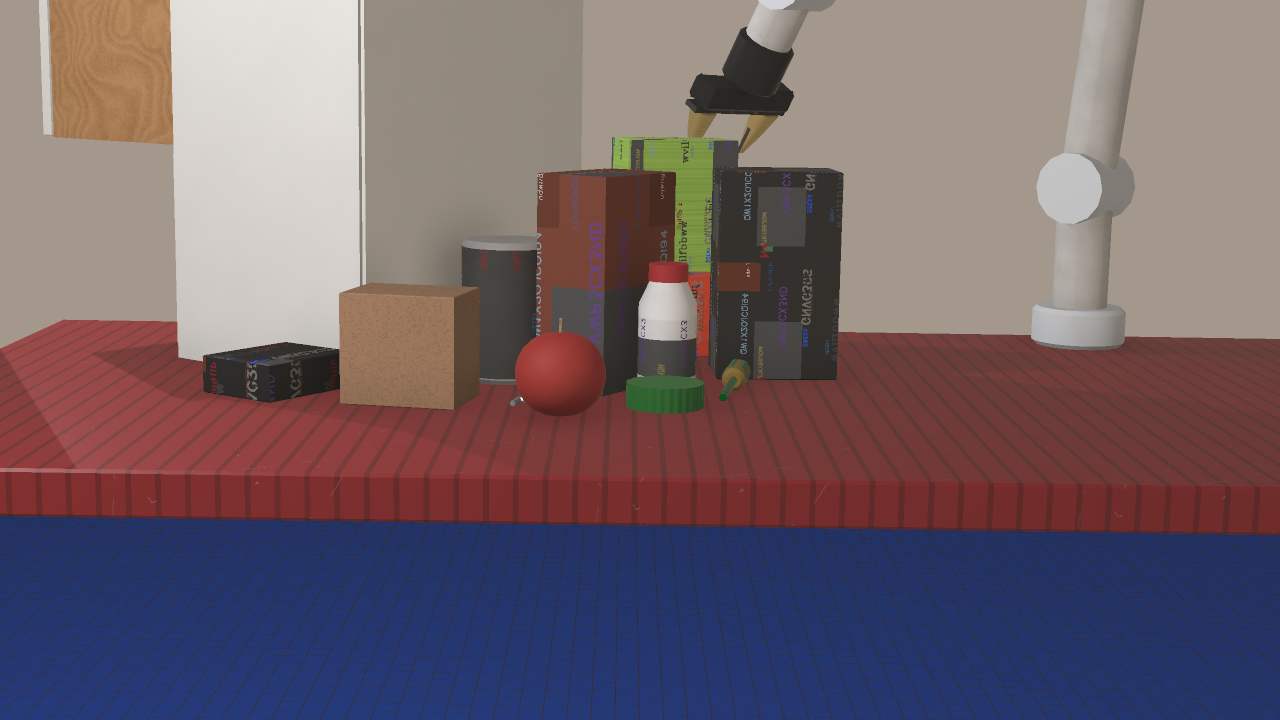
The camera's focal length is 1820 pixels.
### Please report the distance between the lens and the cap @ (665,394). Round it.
about 1.3 meters

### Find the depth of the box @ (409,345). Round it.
about 1.3 meters

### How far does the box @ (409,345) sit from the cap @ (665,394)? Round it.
about 0.2 meters

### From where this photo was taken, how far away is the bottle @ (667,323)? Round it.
about 1.4 meters

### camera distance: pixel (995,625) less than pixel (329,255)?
no

